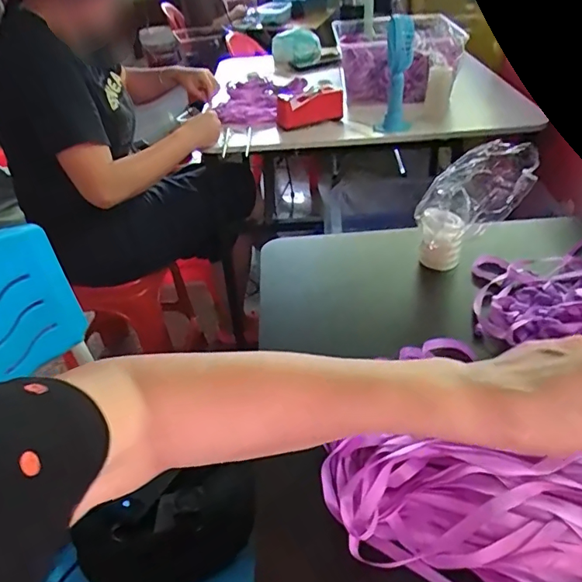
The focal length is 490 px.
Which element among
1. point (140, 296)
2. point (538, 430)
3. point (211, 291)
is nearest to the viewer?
point (538, 430)

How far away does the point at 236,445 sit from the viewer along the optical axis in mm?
313

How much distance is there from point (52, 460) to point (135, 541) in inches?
21.78

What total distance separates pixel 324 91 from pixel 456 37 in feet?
1.061

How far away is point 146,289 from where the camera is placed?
1284mm

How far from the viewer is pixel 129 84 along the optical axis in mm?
1294

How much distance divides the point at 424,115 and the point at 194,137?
0.563 meters

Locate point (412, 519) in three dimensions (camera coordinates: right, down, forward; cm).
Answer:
(8.6, 16.2, 34.7)

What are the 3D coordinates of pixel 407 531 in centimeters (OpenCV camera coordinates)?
(8.2, 17.0, 34.7)

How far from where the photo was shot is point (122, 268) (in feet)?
4.960

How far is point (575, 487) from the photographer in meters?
0.332

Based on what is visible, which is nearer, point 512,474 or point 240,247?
point 512,474

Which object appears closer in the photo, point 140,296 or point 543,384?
point 543,384

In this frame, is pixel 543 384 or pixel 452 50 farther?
pixel 452 50

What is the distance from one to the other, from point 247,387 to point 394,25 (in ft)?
3.253

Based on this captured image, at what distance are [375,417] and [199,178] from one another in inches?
42.80

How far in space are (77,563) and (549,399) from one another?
2.170ft

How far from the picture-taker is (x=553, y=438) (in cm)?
27.6

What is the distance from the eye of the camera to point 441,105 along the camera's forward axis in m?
1.193

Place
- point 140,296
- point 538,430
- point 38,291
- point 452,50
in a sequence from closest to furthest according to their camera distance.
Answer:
point 538,430 < point 38,291 < point 452,50 < point 140,296

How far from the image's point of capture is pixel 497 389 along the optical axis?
284 millimetres

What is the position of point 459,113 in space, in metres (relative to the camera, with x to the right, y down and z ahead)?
(0.521, -0.550, 1.524)

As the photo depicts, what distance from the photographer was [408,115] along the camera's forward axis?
117.4 centimetres
